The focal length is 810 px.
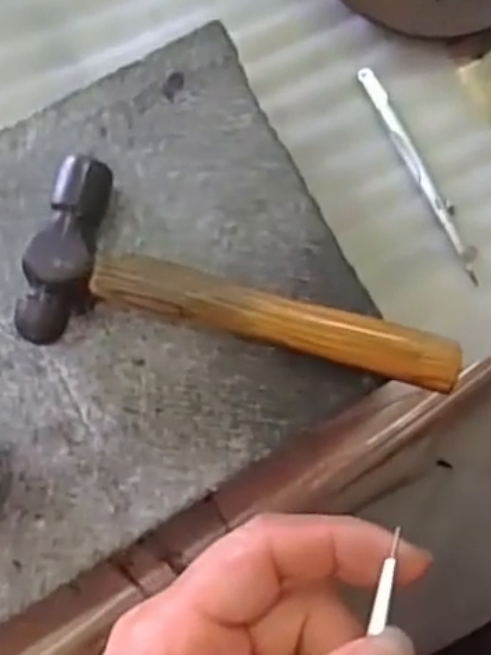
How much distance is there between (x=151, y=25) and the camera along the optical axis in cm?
37.5

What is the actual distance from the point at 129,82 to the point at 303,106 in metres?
0.10

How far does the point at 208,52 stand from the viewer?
31.0 centimetres

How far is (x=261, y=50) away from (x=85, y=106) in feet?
0.35

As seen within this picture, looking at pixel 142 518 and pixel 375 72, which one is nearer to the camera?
pixel 142 518

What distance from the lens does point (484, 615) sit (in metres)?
0.40

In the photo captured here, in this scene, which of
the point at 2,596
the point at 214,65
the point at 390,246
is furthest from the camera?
the point at 390,246

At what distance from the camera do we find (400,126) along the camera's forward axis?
0.37m

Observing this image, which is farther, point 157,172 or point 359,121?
point 359,121

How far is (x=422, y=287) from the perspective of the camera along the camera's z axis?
36.1cm

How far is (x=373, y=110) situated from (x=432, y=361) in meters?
0.14

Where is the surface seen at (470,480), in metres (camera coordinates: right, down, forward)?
(0.115, 0.078, 0.403)

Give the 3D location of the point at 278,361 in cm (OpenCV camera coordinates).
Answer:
(1.2, 1.3, 29.7)

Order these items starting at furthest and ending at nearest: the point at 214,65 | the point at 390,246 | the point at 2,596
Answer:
1. the point at 390,246
2. the point at 214,65
3. the point at 2,596

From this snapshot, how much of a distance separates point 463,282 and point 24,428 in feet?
0.65

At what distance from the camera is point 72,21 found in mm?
369

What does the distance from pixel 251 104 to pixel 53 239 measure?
9.2cm

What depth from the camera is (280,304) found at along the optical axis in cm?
28.4

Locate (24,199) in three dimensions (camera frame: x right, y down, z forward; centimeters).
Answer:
(-7.9, -4.6, 29.9)

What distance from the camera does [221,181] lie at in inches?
11.92

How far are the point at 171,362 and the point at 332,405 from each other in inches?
2.38

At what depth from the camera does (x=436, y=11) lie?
0.38 meters

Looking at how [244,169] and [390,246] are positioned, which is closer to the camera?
[244,169]
